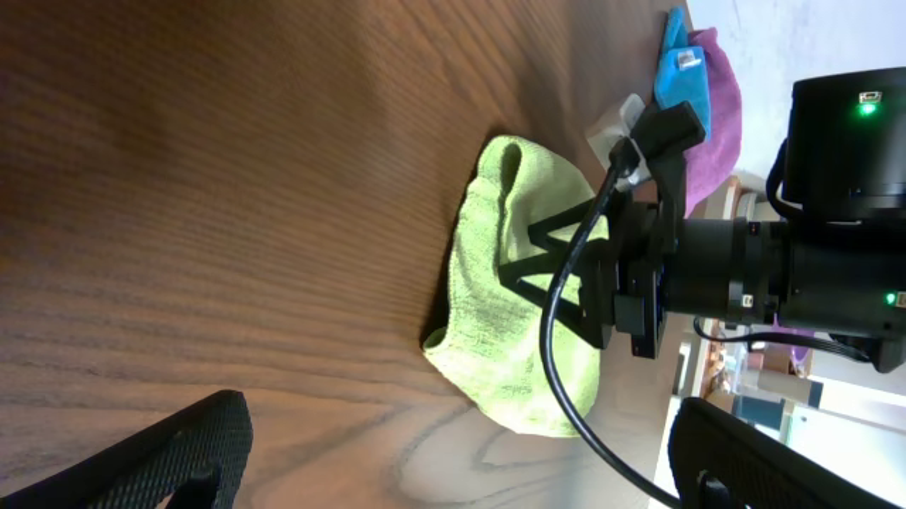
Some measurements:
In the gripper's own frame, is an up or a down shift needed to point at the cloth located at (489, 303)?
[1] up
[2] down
[2]
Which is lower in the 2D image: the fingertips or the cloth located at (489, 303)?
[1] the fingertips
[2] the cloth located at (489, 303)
[1]
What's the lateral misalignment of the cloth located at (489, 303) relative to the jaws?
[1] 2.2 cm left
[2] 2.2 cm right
[2]
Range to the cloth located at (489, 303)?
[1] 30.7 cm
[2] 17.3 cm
[1]
